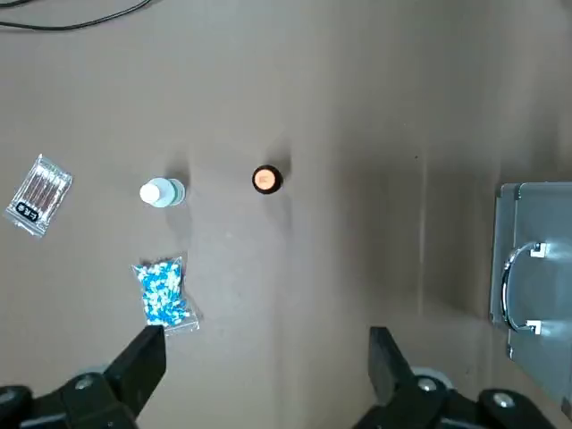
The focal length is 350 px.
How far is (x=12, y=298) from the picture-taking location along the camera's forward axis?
0.63 metres

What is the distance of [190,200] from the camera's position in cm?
60.7

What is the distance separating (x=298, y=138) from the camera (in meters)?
0.59

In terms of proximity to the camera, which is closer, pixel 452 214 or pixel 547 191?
pixel 547 191

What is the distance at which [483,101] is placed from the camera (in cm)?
57.8

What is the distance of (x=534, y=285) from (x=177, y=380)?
1.953 ft

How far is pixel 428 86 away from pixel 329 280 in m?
0.37

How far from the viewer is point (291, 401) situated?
63.8 centimetres

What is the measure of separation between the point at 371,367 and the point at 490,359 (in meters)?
0.62

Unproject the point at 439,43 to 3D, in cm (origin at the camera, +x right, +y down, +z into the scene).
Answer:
(25.2, -29.3, 57.1)

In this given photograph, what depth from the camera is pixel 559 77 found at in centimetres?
57.2

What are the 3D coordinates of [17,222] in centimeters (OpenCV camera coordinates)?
(-48.6, 0.6, 61.9)

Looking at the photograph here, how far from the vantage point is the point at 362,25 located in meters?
0.57

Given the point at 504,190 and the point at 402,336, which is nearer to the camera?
the point at 504,190

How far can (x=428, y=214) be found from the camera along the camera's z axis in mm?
599

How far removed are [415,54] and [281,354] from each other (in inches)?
22.37

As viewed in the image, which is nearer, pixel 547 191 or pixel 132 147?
pixel 547 191

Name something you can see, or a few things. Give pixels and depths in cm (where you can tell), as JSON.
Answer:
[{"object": "crinkled clear packet", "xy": [38, 195]}, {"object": "dark vial", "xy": [266, 180], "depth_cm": 51.0}, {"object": "smooth round bottle", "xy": [163, 193], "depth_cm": 52.7}, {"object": "speckled blue-white packet", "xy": [167, 293], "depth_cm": 61.6}]
